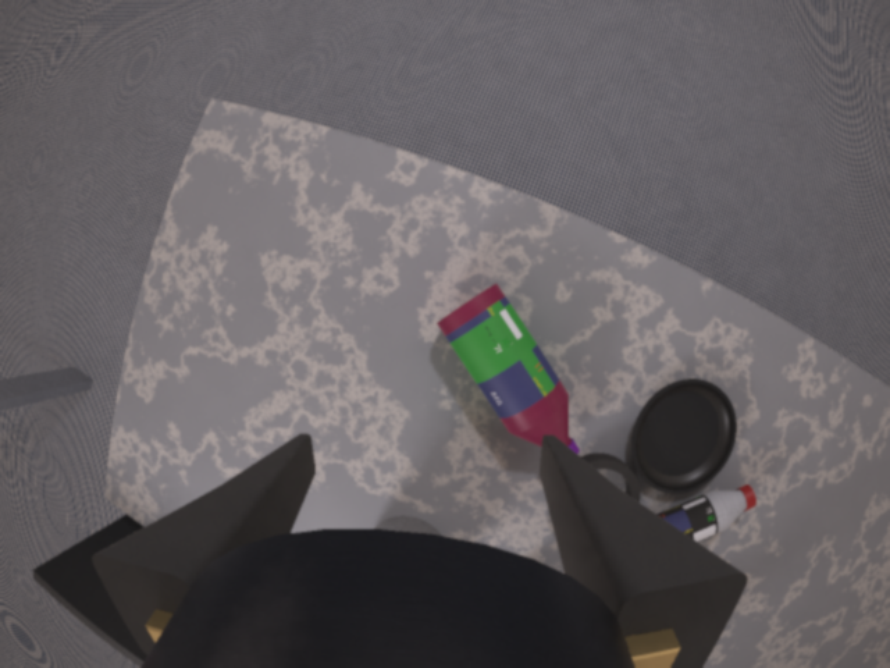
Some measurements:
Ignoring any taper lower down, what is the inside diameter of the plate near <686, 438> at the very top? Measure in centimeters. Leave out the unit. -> 12
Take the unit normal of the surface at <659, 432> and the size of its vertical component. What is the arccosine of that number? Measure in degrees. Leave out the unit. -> 0
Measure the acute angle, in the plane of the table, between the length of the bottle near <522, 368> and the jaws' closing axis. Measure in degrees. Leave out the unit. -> 57
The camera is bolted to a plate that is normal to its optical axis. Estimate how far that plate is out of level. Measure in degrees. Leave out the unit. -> 6
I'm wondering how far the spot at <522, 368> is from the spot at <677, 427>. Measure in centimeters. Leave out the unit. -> 21
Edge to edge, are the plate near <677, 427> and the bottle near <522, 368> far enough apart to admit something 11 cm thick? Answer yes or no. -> No.
